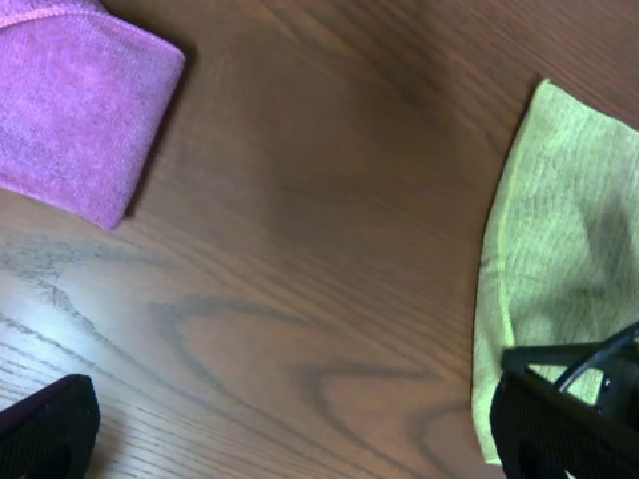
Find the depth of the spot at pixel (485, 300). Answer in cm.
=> 34.7
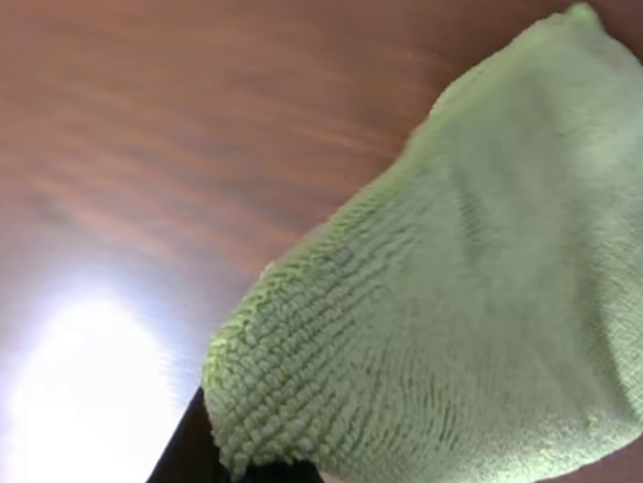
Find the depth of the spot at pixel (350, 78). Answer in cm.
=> 25.6
